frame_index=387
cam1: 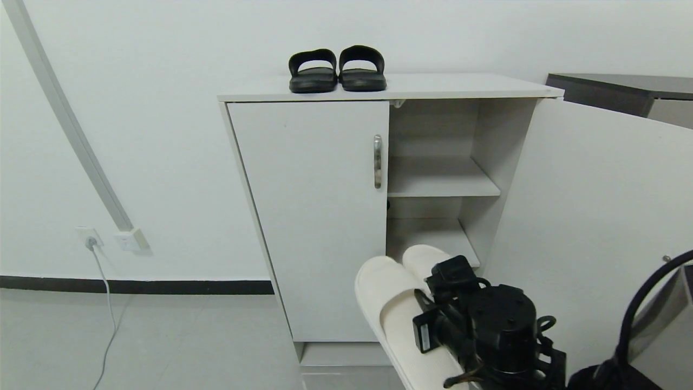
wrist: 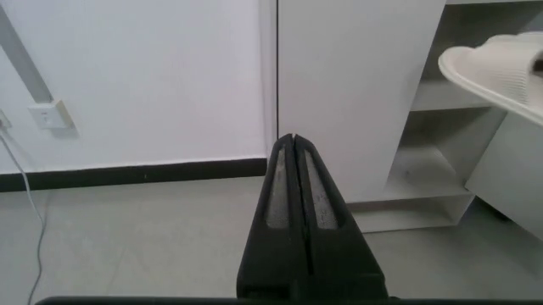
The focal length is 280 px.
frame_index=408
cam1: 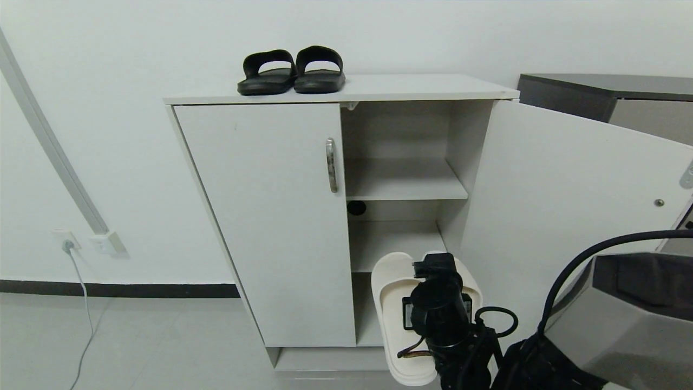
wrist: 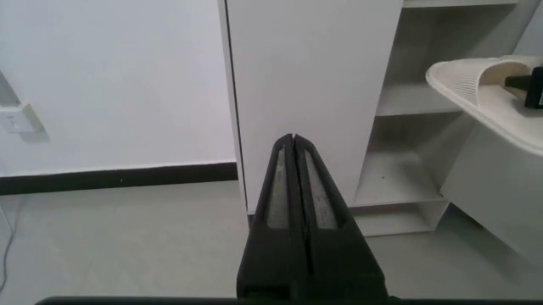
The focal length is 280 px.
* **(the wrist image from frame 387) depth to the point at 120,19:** 61.8 cm.
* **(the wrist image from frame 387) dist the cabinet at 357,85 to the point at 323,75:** 6.4 cm.
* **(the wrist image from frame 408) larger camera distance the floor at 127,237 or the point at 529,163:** The floor at 127,237.
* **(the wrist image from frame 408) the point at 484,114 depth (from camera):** 32.3 cm.
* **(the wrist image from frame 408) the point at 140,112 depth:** 73.0 cm.
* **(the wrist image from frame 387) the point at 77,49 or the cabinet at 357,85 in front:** The cabinet at 357,85.
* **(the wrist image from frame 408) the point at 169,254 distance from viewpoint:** 71.3 cm.
